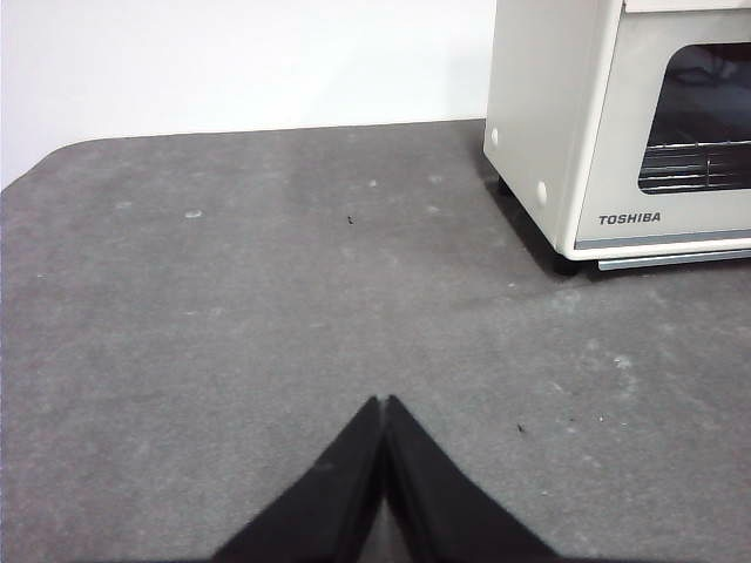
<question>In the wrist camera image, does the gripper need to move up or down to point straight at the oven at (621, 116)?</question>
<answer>up</answer>
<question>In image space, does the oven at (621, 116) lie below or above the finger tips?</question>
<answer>above</answer>
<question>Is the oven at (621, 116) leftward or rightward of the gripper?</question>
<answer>right</answer>
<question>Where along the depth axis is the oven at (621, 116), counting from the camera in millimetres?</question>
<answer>307 millimeters</answer>
